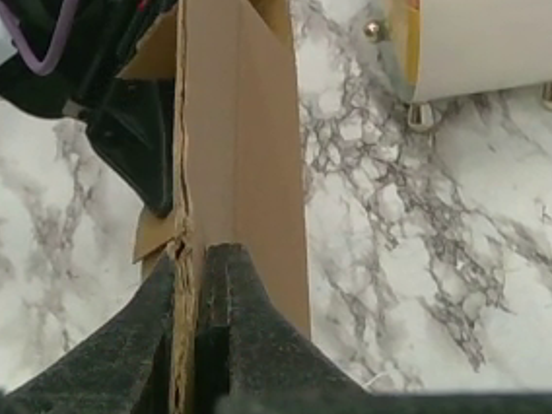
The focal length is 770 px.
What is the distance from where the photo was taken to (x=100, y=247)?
0.69 metres

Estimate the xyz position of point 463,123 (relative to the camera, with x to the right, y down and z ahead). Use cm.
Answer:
(17.5, -7.9, 72.0)

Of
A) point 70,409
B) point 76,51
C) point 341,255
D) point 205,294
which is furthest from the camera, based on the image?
point 341,255

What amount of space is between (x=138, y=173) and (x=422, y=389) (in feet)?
0.96

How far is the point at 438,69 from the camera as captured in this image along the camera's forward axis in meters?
0.61

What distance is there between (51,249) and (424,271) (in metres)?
0.33

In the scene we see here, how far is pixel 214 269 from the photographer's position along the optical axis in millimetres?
125

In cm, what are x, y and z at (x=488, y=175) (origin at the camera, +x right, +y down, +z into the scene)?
(18.7, -2.8, 68.3)

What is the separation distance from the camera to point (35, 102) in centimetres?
52.7

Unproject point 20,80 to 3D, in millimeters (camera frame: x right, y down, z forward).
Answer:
(-177, -87, 517)

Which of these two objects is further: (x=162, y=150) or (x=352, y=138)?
(x=352, y=138)

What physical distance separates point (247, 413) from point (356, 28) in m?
0.81

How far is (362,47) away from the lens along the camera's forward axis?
79.6 centimetres

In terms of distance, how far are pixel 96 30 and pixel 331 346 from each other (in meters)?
0.30

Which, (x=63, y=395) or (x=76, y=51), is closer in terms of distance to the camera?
(x=63, y=395)

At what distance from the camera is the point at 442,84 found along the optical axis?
24.98 inches

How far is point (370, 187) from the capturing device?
692 mm

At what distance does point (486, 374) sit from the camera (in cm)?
58.1

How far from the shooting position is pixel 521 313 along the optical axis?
1.987ft

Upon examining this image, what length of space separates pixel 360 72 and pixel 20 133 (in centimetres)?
36.0

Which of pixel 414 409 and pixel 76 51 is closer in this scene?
pixel 414 409

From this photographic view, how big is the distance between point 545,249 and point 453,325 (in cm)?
10.2

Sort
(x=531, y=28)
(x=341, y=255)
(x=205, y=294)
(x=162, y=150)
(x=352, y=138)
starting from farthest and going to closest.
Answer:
1. (x=352, y=138)
2. (x=341, y=255)
3. (x=531, y=28)
4. (x=162, y=150)
5. (x=205, y=294)
